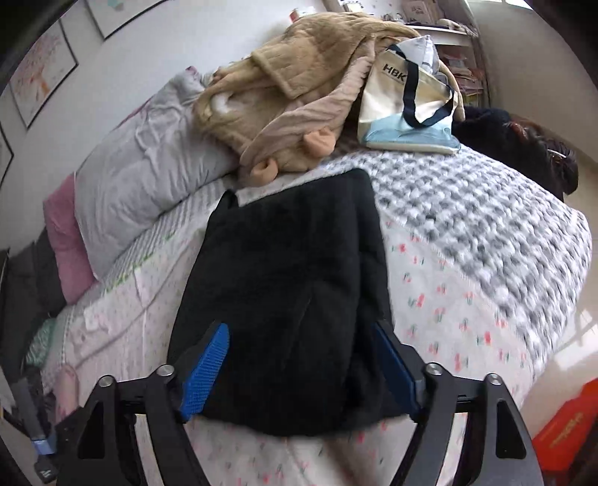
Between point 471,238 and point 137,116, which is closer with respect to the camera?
point 471,238

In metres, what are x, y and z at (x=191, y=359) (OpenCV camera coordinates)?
(-0.044, 0.040, 0.079)

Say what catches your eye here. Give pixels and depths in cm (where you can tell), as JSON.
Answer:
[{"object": "grey pillow", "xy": [142, 180], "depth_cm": 64.7}, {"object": "bed", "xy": [441, 299], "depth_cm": 21.8}, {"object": "tote bag", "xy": [407, 105], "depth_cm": 40.1}, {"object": "folded black garment", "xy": [292, 299]}]

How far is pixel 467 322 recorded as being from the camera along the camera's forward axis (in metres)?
0.19

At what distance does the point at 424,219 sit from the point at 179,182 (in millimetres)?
764

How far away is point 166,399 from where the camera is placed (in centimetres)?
5.4

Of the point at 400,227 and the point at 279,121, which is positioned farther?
the point at 279,121

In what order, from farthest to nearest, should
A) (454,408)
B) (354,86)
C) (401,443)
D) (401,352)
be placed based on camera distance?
(354,86), (401,443), (401,352), (454,408)

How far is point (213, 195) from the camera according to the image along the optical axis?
2.189 ft

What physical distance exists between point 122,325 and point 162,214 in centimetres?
46.2

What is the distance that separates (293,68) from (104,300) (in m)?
0.88

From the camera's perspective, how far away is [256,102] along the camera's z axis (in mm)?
571

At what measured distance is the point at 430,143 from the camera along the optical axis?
0.38m

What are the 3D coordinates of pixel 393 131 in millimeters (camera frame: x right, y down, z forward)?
(192, -267, 405)

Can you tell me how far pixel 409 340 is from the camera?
20.5 centimetres

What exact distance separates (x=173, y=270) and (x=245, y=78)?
0.58 meters

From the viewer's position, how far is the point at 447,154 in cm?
37.1

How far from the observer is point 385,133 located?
0.41 meters
